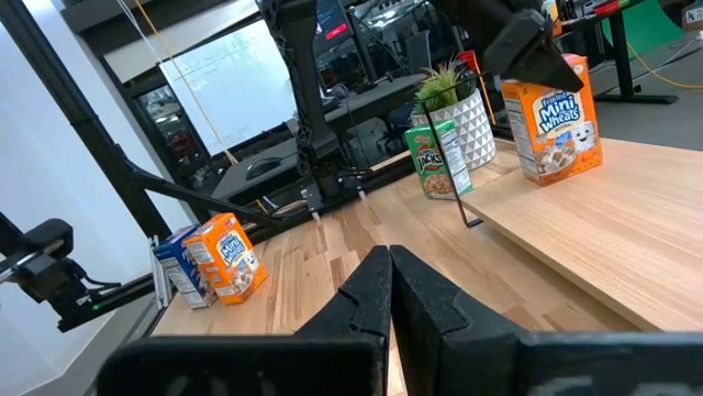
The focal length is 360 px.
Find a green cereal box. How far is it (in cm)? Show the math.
Position in the image: (431, 166)
Edge pixels: (429, 127), (451, 198)
Apparent size = √((451 - 429)² + (198 - 127)²) = 74 px
Physical size ≈ 12.0 cm
Depth = focal length · physical size / apparent size = 360 · 12.0 / 74 = 58.4 cm
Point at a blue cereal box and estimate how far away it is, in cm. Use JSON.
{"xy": [179, 264], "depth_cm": 55.0}
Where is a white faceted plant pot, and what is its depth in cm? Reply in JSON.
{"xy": [467, 111], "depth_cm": 62.0}
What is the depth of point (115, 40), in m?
2.710
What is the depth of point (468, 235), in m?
0.466
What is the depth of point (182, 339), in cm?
3.5
